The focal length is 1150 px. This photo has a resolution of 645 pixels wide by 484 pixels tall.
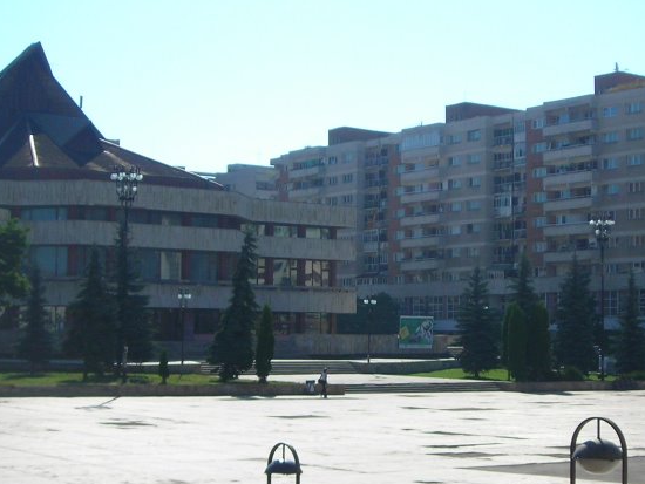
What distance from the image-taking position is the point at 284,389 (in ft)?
180

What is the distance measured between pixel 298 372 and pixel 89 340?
16796 mm

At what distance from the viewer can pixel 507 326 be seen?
64.2 meters

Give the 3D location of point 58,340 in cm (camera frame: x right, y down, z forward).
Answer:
(-1686, 634, 7516)

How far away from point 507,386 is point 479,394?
15.2 feet

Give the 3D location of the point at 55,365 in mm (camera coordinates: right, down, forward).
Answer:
(-14954, 6958, 66066)

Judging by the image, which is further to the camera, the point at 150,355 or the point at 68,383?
the point at 150,355

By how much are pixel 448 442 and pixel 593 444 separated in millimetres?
19854

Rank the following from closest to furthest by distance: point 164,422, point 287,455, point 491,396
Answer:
1. point 287,455
2. point 164,422
3. point 491,396

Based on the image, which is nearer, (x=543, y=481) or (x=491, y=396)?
(x=543, y=481)

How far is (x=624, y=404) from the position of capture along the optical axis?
46851 millimetres

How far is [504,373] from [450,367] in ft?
19.8

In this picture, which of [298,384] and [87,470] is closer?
[87,470]

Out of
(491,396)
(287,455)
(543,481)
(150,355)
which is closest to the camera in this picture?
(543,481)

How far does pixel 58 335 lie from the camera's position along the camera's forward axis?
250ft

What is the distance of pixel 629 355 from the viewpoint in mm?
71944

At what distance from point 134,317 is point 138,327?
2.35 ft

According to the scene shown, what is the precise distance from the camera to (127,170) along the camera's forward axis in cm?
5161

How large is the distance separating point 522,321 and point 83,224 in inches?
1335

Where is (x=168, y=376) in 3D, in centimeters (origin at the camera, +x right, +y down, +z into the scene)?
(-776, 684, 5883)

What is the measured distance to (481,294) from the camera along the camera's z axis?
73.5m

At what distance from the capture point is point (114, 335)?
56.3 m

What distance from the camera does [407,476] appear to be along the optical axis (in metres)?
19.7
